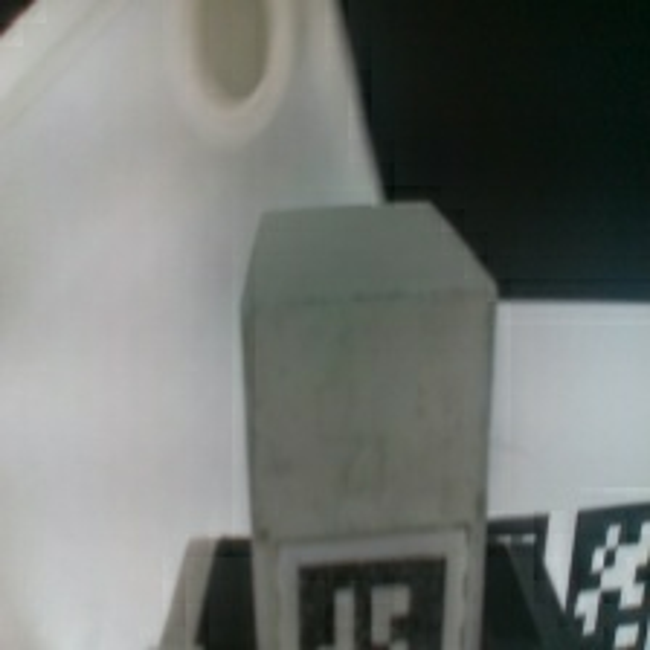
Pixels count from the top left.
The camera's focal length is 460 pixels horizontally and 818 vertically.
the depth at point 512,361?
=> It's roughly 0.188 m from the lens.
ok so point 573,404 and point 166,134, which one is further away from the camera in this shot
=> Point 573,404 is the farther one.
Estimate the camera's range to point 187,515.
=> Close to 0.169 m.
